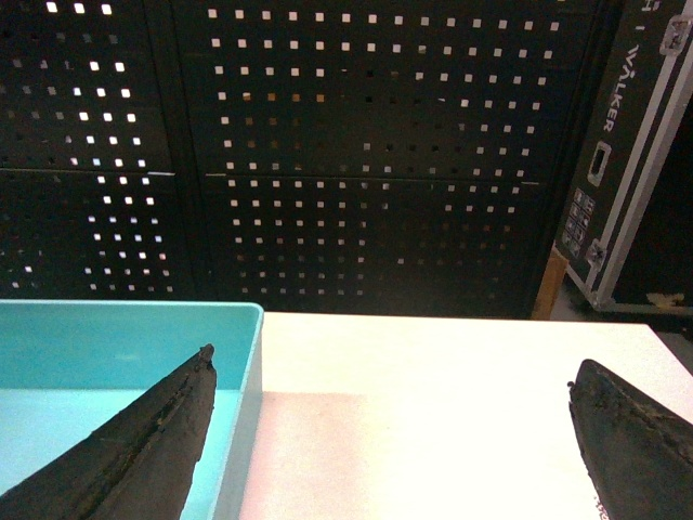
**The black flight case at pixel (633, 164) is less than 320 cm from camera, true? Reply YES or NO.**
YES

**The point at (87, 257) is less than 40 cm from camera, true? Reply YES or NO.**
NO

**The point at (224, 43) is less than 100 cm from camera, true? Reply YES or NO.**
YES

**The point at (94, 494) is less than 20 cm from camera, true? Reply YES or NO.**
YES

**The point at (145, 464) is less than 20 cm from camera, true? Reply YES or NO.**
YES

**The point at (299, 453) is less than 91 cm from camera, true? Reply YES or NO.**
YES

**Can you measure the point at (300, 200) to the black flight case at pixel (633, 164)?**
Roughly 119.6 cm

